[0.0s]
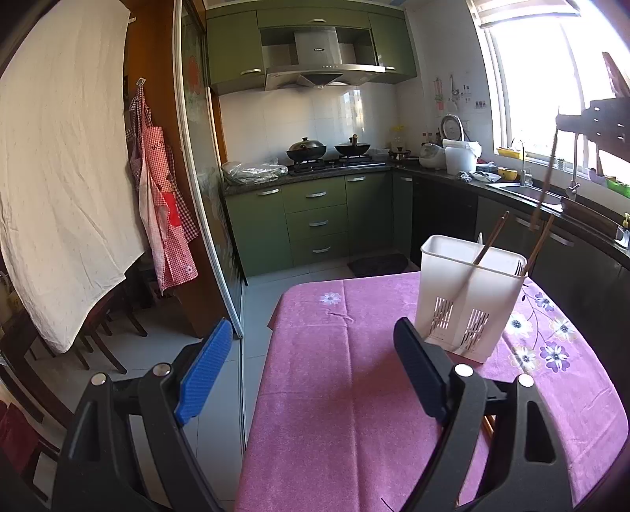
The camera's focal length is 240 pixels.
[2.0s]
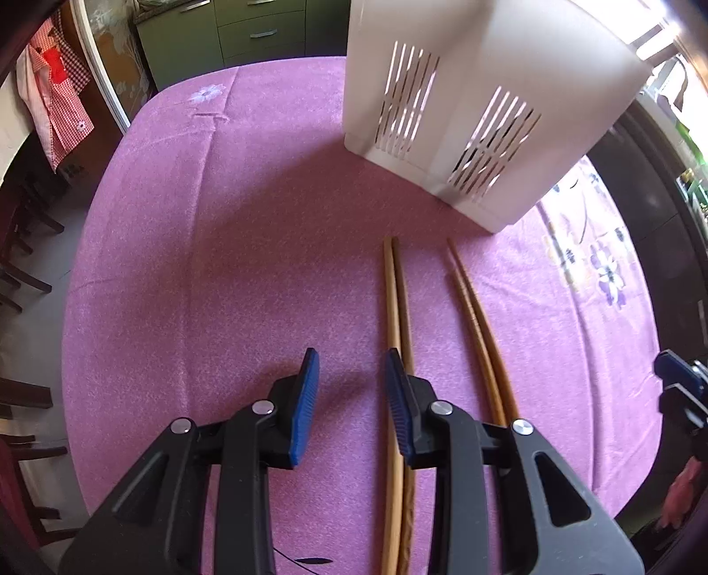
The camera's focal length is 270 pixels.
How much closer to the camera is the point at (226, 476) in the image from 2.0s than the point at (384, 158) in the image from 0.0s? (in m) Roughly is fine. 2.0 metres
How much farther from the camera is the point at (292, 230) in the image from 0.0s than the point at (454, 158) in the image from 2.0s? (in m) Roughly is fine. 1.7 metres
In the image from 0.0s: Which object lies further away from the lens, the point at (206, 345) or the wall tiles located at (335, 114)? the wall tiles located at (335, 114)
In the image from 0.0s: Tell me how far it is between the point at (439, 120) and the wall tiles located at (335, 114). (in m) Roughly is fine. approx. 1.0 metres
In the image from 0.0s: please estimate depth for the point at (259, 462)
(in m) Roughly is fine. approx. 0.2 metres
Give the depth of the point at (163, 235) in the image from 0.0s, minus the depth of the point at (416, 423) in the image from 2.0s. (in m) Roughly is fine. 0.9 metres
